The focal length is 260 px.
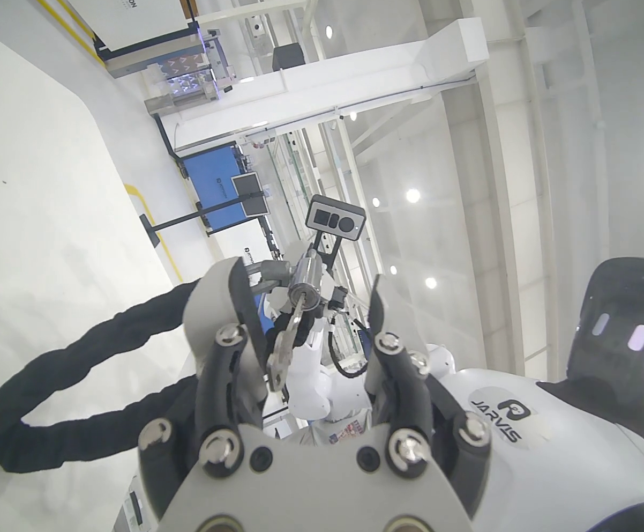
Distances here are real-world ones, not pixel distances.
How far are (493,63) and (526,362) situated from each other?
15.261 feet

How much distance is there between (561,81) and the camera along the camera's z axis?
10.337 feet

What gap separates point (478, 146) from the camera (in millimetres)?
4129

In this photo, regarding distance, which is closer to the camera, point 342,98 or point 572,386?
point 572,386

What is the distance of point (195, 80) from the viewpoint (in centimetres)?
366.2

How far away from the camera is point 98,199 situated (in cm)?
44.8

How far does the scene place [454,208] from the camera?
4494 mm

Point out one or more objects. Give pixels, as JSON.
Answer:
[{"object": "key", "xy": [281, 354]}]

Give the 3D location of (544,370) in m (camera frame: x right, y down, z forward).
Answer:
(3.989, 1.855, 4.366)

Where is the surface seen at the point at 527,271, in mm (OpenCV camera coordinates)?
(3219, 80, 3958)

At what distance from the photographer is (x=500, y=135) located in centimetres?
350.8

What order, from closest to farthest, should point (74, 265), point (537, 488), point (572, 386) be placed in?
point (537, 488)
point (74, 265)
point (572, 386)

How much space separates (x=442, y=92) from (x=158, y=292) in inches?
206.12

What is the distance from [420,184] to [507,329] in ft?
10.436

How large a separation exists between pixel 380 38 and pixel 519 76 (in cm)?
231.6

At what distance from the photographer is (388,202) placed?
546.5cm

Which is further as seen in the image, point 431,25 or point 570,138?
point 431,25

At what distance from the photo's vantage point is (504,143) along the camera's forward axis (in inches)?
139.34
